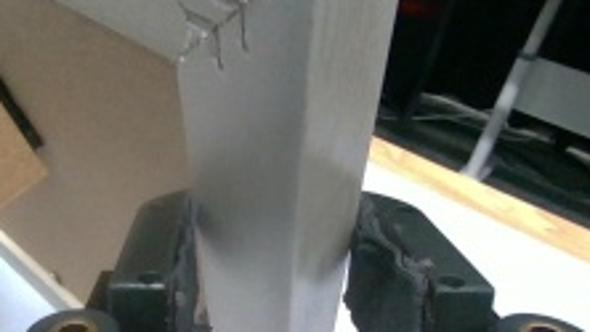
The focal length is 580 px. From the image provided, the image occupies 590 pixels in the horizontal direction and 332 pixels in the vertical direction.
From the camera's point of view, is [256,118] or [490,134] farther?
[490,134]

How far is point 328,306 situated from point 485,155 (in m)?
1.726

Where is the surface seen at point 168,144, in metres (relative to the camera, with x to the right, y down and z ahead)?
(-0.022, -0.004, 0.098)

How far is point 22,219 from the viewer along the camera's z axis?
219mm

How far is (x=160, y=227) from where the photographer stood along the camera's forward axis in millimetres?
82

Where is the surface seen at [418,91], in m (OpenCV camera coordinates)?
(0.347, -0.210, 1.749)

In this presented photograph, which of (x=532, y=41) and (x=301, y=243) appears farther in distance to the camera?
(x=532, y=41)

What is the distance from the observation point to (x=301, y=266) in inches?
3.39

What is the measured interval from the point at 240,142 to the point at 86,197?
0.100 meters

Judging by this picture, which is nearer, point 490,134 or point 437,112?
point 490,134

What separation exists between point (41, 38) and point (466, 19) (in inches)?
78.66

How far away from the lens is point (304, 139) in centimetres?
6.9

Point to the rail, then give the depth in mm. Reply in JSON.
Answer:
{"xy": [280, 203], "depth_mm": 78}

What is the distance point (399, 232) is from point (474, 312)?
18 mm

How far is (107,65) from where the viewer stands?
9.5 centimetres

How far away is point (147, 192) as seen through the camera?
0.400ft

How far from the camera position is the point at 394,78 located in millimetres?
1941

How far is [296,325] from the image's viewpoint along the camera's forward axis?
0.311ft
